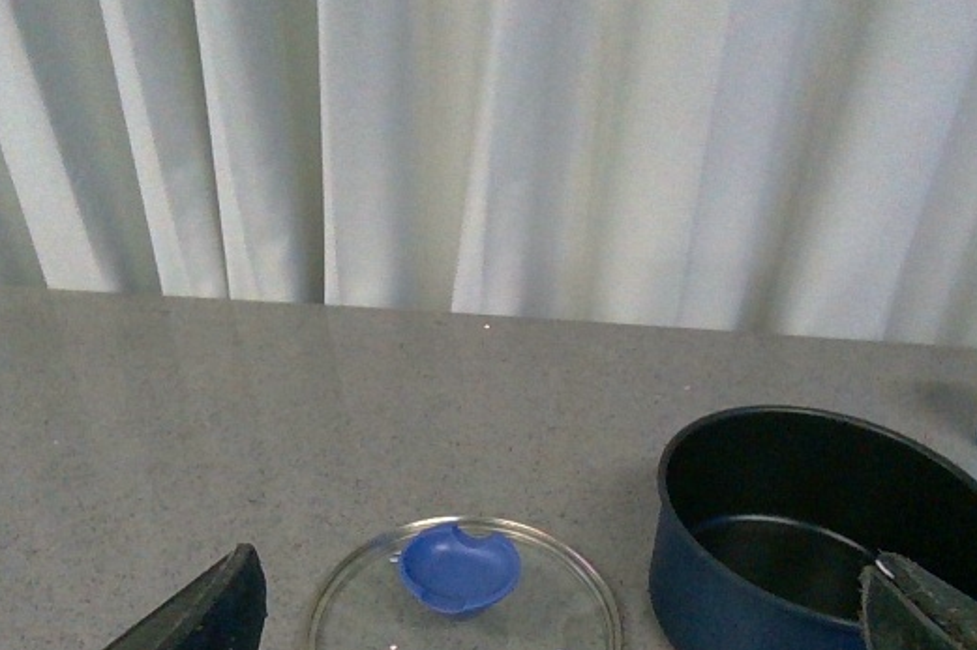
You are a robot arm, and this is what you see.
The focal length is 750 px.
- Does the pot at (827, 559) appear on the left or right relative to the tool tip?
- Right
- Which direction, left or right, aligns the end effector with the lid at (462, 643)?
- Left
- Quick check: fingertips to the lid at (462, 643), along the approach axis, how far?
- 8 in
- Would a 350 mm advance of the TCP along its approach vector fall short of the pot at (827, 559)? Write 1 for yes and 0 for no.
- 0
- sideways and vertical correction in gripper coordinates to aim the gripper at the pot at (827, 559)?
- Right: 8 in and down: 9 in
